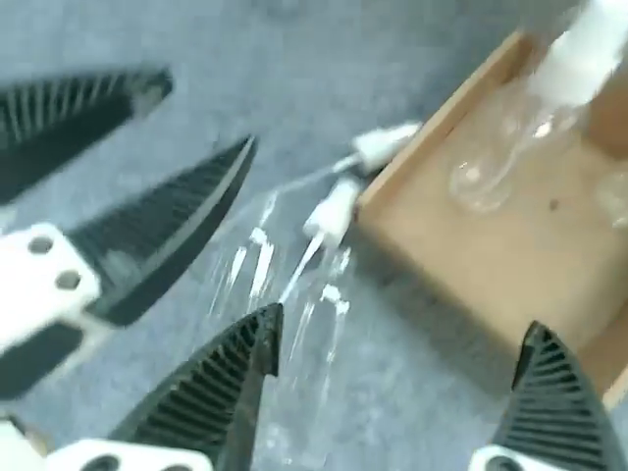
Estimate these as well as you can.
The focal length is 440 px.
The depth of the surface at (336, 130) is 28.6 centimeters.
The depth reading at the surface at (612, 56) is 15.0 centimeters.
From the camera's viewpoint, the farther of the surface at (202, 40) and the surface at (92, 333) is the surface at (202, 40).
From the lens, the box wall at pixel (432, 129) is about 23.8 centimeters away.
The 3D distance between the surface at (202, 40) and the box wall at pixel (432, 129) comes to 17.7 centimeters.
